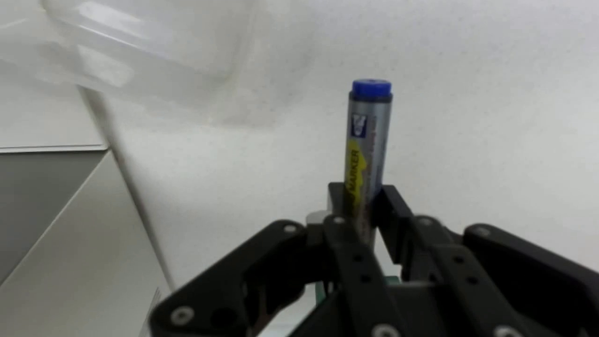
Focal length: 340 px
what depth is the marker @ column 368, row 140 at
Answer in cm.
14.6 cm from the camera.
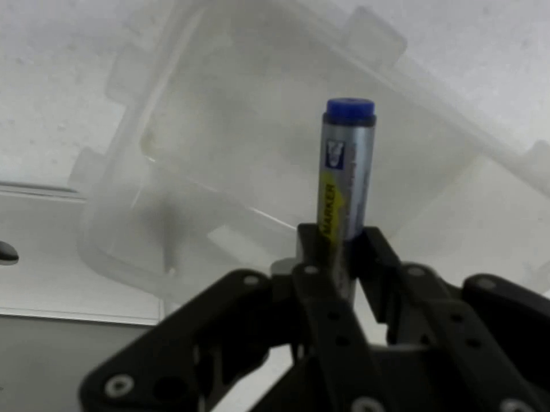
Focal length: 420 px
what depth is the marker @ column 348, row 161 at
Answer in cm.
14.5 cm from the camera.
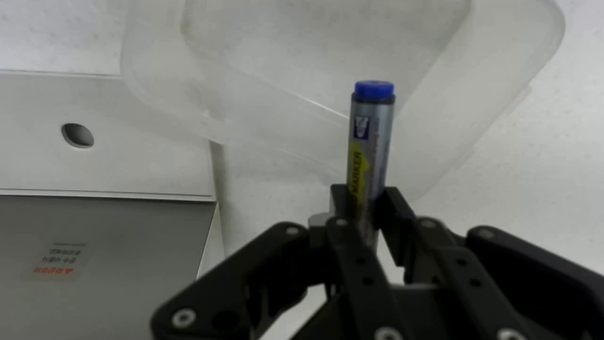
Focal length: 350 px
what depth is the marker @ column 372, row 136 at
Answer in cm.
14.4 cm from the camera.
